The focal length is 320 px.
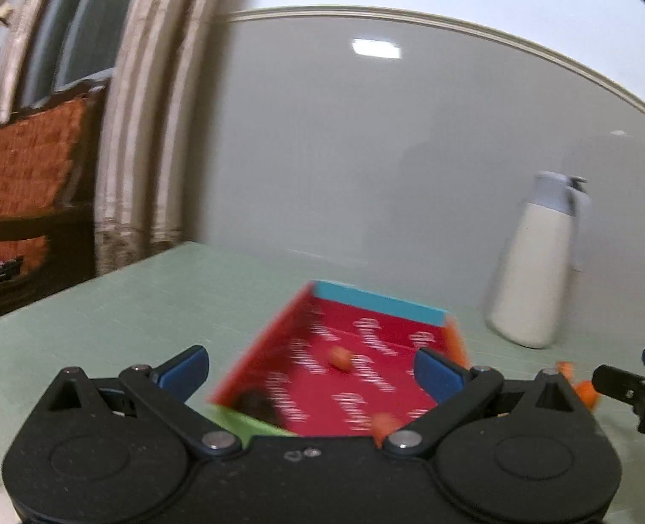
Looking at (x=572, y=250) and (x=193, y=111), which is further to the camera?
(x=193, y=111)

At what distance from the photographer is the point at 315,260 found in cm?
62.8

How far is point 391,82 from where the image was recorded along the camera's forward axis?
20.34 inches

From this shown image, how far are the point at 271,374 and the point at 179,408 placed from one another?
20.7cm

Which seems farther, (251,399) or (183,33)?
(183,33)

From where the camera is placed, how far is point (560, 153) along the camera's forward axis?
17.95 inches

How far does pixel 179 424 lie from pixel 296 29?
708 mm

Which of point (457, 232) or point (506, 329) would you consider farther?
point (457, 232)

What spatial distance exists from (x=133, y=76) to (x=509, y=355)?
0.839 meters

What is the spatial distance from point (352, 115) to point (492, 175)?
0.282m

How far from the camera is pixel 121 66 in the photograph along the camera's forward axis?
1.623 feet

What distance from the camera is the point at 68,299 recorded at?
309 millimetres

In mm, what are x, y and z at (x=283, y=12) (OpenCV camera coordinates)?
(-80, -544, 528)

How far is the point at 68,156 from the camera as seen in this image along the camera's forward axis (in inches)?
21.52

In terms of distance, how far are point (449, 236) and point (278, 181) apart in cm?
34.7

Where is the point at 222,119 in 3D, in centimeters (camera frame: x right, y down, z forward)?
(-21.4, -31.1, 61.5)

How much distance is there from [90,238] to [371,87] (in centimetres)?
69.4

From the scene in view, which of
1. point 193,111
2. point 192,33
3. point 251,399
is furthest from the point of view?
point 193,111

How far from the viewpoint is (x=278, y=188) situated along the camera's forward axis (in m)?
0.617

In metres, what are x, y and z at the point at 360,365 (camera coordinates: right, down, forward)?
(0.040, 0.107, 0.315)

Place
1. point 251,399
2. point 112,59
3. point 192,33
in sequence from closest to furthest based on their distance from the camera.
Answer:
point 251,399 < point 192,33 < point 112,59

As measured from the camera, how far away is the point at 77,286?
0.344 metres

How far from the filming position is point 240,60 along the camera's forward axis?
0.575 m
